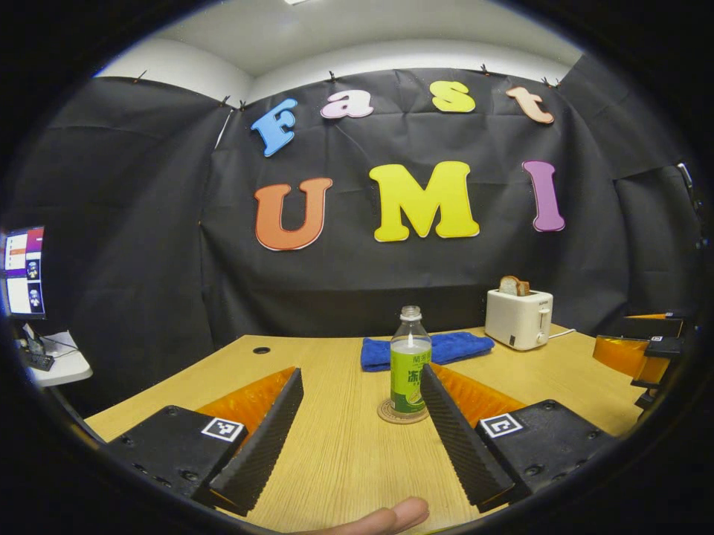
What's the camera's distance to the spot at (264, 114) in centimeters? Tell me briefly. About 86.2 centimetres.
What's the distance to the spot at (251, 288) from the camera position in centimeters? Tell me briefly. Approximately 78.2 centimetres.
Could you tell me how far apart the spot at (317, 235) and the spot at (468, 292) really are in centimeters? Answer in a sentence. I'd say 53.1 centimetres.
What's the distance from my viewpoint to the spot at (412, 211) in centimeters? Tell me briefly. Close to 71.3 centimetres.
Straight-line distance, the spot at (390, 423) to the spot at (442, 312) in centimeters? Tell me briefly. Estimated: 50.3 centimetres.
